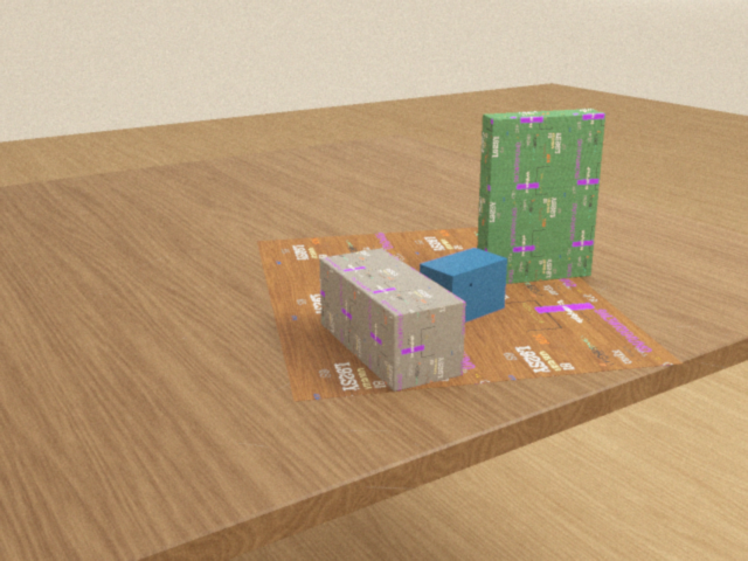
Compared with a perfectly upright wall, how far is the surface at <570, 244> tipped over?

about 0°

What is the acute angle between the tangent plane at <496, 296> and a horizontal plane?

about 90°

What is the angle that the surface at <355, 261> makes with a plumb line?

about 90°

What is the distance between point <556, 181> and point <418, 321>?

about 31.6 cm

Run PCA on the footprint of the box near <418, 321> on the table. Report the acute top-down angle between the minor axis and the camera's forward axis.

about 64°

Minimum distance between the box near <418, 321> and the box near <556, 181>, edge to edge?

about 14.2 cm

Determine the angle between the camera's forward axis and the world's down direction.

about 69°

